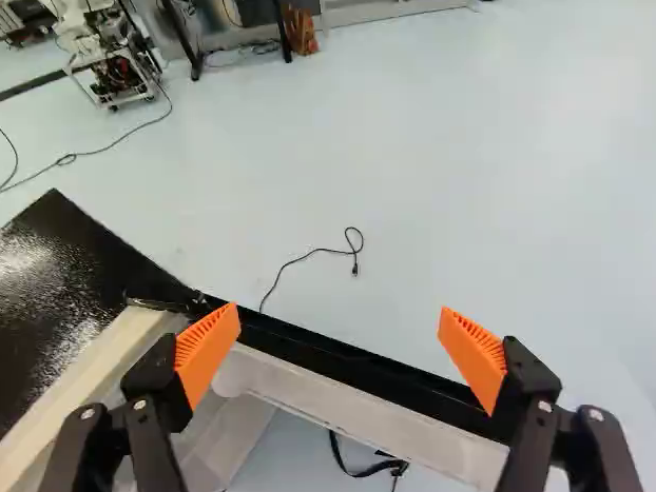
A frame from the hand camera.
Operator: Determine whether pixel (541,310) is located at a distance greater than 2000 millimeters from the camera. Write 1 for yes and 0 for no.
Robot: 0
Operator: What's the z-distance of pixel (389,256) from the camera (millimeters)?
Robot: ~1249 millimeters
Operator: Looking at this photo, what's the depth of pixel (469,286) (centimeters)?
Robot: ~112.1 centimeters
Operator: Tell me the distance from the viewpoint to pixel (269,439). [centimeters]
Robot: ~87.0 centimeters
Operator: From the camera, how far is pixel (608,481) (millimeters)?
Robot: ~67 millimeters
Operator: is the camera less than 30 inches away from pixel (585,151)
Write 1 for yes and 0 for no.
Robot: 0
